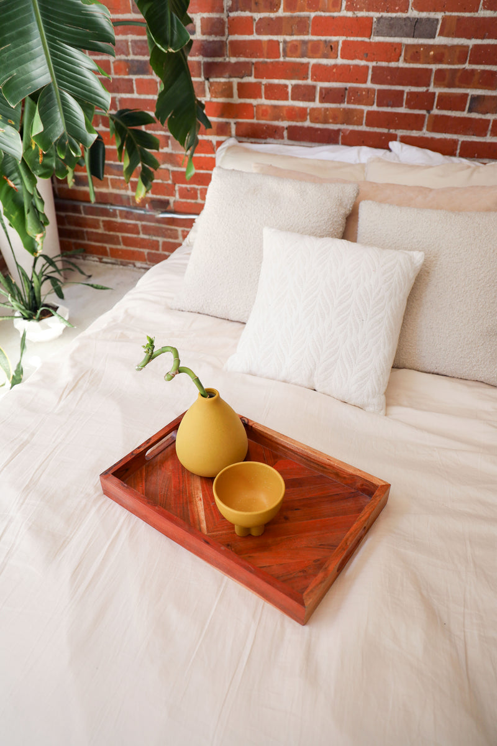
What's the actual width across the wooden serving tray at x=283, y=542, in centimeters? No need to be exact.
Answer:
approx. 26 centimeters
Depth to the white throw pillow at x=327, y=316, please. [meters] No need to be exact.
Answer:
approx. 1.41 meters
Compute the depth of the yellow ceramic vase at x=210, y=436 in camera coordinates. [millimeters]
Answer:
approx. 1118 millimeters
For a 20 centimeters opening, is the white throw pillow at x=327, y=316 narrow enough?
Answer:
no
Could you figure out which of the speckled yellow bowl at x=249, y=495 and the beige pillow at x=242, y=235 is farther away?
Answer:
the beige pillow
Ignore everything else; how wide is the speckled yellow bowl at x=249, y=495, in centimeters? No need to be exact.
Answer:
approx. 12 centimeters
